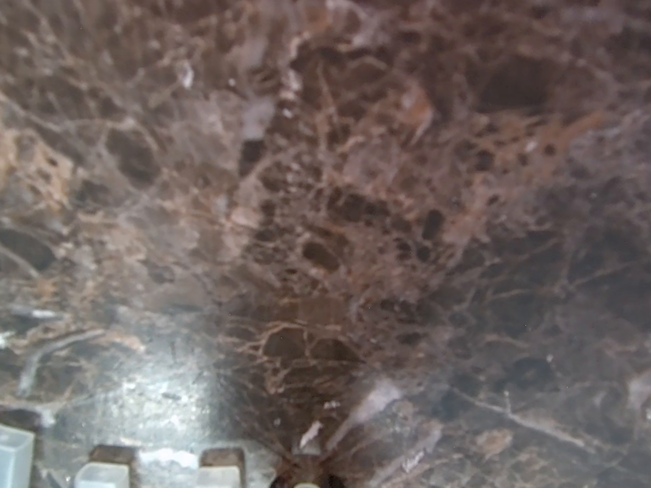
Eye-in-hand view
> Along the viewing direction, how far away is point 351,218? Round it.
8 centimeters
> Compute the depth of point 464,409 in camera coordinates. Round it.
9 centimeters
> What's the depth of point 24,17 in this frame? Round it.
6 centimeters
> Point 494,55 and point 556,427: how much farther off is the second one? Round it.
2 centimeters
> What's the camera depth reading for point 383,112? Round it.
7 centimeters
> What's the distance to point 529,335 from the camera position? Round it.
8 centimeters
